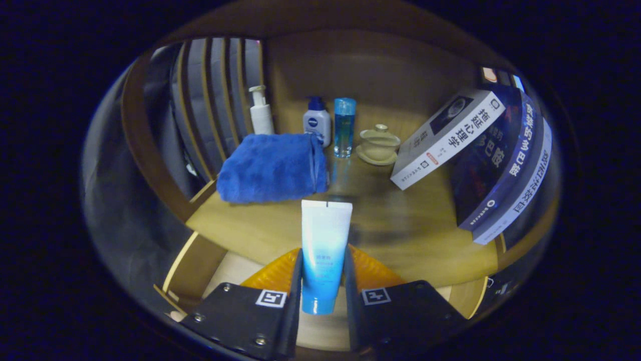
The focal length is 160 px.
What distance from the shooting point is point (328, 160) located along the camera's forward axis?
1.504 ft

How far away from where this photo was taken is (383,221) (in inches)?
11.76

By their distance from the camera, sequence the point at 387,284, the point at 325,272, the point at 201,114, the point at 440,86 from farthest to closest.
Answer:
1. the point at 201,114
2. the point at 440,86
3. the point at 325,272
4. the point at 387,284

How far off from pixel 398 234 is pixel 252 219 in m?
0.283

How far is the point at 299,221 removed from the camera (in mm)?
299

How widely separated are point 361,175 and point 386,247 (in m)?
0.217

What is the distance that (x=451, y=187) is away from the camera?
36.5 centimetres

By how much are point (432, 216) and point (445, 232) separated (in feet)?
0.175

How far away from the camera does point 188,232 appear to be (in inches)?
18.97

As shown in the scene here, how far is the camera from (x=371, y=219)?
0.303 metres

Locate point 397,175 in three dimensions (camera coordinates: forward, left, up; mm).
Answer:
(344, -164, 31)

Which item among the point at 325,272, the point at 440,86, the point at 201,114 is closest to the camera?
the point at 325,272

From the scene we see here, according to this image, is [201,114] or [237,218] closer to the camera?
[237,218]

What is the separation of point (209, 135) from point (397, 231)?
0.627 metres

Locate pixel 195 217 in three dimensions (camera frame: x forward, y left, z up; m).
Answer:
(0.290, 0.304, -0.081)

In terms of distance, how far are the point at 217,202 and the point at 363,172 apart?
37.9cm

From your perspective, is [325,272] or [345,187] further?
[345,187]

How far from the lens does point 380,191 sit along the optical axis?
1.188ft

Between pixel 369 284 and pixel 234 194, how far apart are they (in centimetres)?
31.1

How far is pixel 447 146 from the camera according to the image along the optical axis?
0.671ft

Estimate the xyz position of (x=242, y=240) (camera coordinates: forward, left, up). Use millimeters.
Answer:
(257, 149, -112)

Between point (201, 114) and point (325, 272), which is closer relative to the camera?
point (325, 272)

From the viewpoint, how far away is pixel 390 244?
0.258 m
